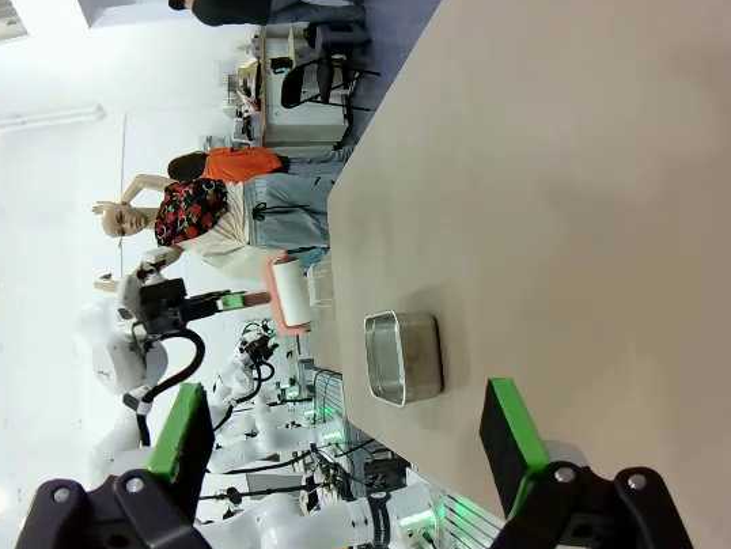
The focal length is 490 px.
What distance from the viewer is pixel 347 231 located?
1.072 m

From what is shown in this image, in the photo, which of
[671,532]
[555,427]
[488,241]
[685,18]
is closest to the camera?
[671,532]

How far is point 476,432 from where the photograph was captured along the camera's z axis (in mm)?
533

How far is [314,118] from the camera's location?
4757mm

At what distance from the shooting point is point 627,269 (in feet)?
0.997

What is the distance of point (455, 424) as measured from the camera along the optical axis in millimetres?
587

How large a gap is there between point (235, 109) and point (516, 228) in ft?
15.230

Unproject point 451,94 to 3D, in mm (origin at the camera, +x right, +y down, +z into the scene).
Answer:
(100, -207, 537)

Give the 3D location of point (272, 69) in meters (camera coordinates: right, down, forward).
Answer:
(-0.809, -1.784, 4.004)

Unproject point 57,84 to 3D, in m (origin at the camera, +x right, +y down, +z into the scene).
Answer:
(-2.999, -1.839, 3.904)

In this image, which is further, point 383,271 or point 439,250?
point 383,271

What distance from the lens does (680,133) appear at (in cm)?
24.6

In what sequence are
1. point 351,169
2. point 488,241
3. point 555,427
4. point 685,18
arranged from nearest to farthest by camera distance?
point 685,18 < point 555,427 < point 488,241 < point 351,169

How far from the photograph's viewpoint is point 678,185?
0.830ft

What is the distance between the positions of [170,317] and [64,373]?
172.05 inches

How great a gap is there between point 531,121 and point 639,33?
0.467ft

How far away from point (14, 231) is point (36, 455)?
7.491 feet

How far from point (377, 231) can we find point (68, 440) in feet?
15.459

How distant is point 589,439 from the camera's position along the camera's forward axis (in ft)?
1.132

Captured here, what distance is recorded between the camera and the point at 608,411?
325 mm

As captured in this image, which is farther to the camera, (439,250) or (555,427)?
(439,250)

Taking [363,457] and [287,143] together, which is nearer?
[363,457]

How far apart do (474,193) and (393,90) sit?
0.971 feet
